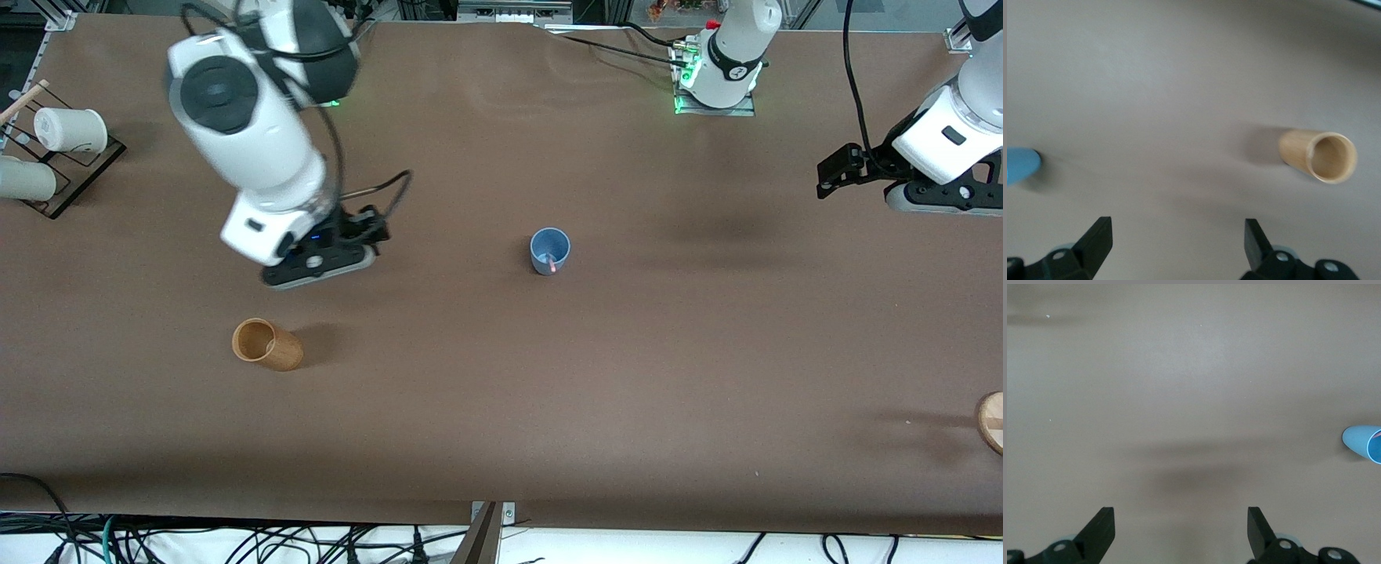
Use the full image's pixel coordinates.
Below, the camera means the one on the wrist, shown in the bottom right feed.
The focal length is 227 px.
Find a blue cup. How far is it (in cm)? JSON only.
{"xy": [1362, 442], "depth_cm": 49.3}
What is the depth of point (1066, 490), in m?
0.60
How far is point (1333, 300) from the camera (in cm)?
50.7
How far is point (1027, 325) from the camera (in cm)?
52.3
